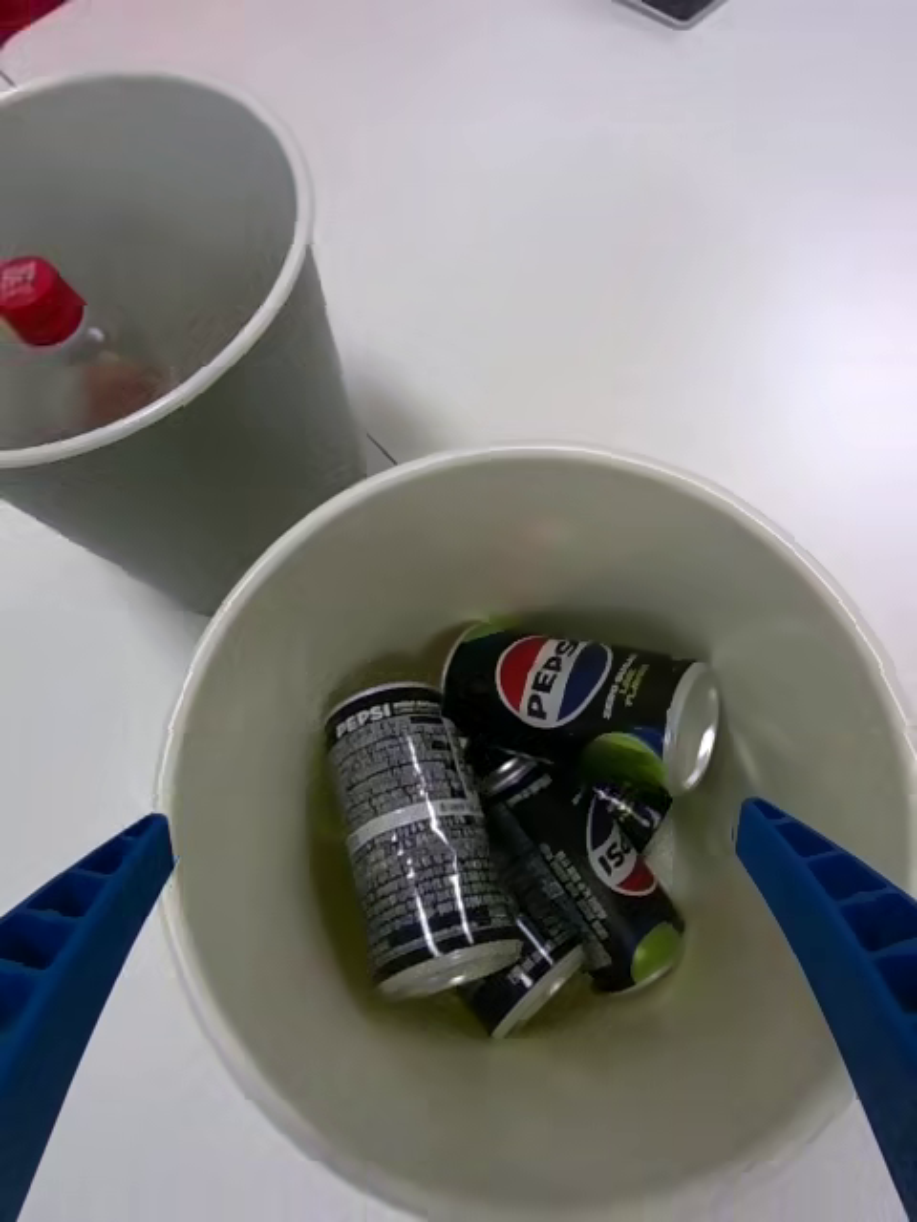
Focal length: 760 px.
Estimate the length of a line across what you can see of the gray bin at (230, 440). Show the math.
True span: about 26.6 cm
Edge pixels: (183, 79), (183, 606)
Apparent span = 606 - 79 = 527 px
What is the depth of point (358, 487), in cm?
24.3
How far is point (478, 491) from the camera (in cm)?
25.6
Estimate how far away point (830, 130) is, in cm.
57.4
